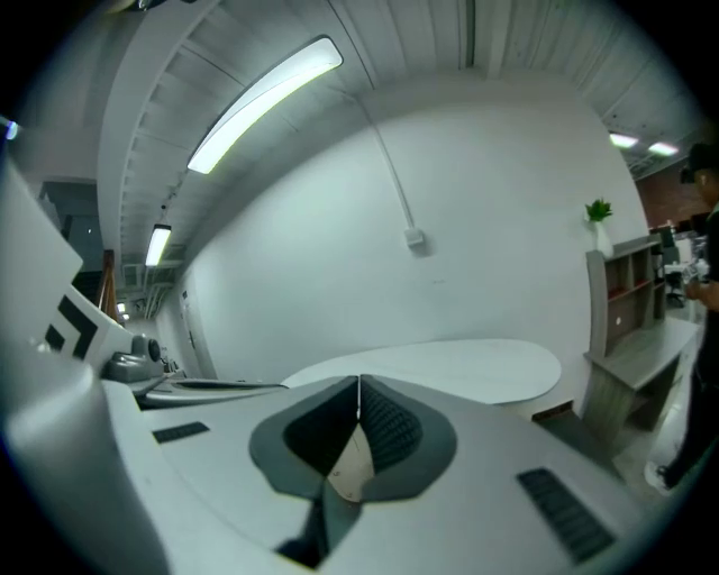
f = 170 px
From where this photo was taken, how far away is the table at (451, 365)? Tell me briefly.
The table at (451, 365) appears at a camera distance of 59 centimetres.

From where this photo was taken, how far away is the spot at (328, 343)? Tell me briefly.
The spot at (328, 343) appears at a camera distance of 109 centimetres.

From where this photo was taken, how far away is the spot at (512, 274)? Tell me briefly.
The spot at (512, 274) appears at a camera distance of 68 centimetres.

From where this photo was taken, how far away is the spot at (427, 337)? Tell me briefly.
The spot at (427, 337) appears at a camera distance of 87 centimetres.

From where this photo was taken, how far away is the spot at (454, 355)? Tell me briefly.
The spot at (454, 355) appears at a camera distance of 65 centimetres.

